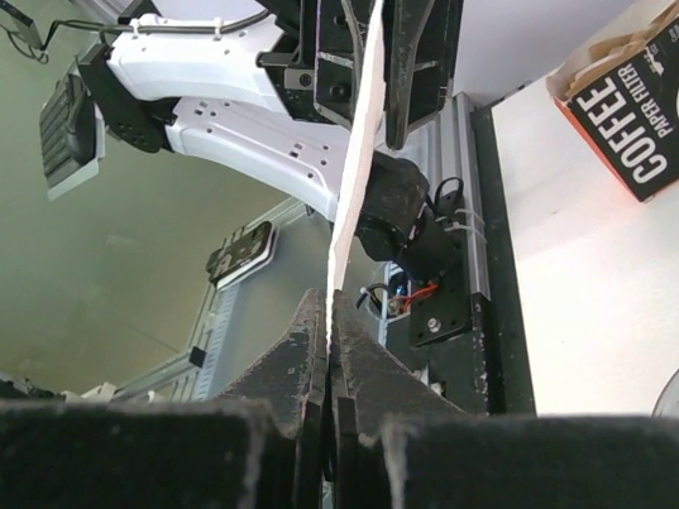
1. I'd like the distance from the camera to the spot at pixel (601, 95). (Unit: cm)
around 41.0 centimeters
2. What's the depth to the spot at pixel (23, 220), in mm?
around 1179 millimeters
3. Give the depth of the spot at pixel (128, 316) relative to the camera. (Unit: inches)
around 53.4 inches
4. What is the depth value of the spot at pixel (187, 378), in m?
around 0.890 meters
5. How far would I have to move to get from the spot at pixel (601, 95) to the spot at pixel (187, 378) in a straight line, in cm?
around 73.0 centimeters
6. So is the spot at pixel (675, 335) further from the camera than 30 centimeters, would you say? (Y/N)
Y
